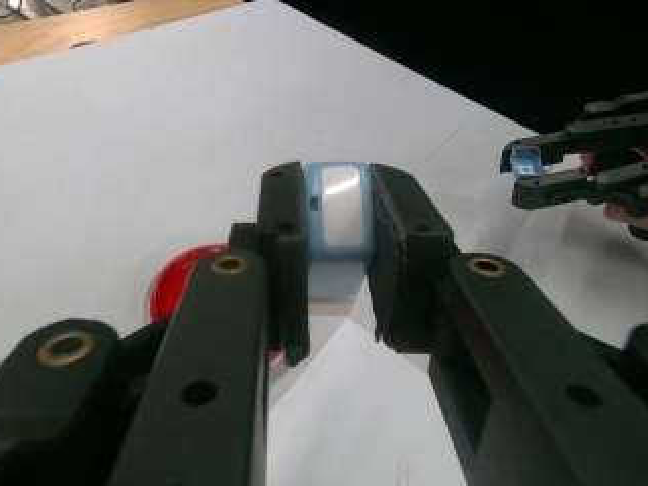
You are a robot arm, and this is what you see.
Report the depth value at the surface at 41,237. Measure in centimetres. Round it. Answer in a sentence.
It's roughly 23 centimetres from the lens.
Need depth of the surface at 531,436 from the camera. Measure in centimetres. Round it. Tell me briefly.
Roughly 5 centimetres from the viewpoint.
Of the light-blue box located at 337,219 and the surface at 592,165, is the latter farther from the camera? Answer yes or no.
yes
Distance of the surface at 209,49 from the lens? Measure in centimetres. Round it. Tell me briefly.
About 42 centimetres from the camera.
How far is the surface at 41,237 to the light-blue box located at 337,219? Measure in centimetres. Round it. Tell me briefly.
Around 20 centimetres, point to point.
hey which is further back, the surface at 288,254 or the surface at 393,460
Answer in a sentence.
That's the surface at 393,460.
